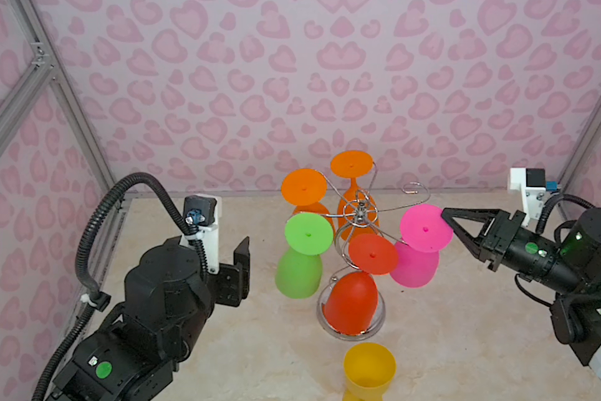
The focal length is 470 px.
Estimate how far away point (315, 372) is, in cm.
91.6
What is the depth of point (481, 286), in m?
1.049
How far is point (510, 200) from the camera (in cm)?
121.4
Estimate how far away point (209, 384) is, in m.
0.909
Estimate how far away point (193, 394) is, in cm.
89.3
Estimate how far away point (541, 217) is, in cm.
59.8
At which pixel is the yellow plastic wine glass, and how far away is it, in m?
(370, 367), 0.768 m
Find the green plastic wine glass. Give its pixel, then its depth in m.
(308, 235), 0.712 m
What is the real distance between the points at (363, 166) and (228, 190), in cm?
54.7
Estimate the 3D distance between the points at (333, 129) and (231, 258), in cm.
39.1
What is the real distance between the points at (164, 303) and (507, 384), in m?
0.729
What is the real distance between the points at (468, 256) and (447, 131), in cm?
30.6
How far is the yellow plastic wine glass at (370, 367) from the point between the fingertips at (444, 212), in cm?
28.4
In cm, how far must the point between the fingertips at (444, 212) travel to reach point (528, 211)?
11.1
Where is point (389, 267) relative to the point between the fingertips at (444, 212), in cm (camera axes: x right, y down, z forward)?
-8.1, 7.7, -1.1
